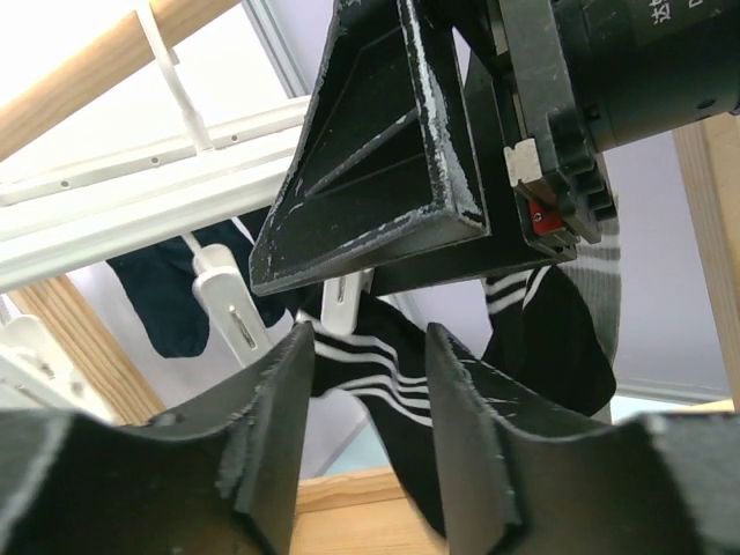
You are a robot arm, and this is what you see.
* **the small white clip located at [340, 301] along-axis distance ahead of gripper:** 0.6 in
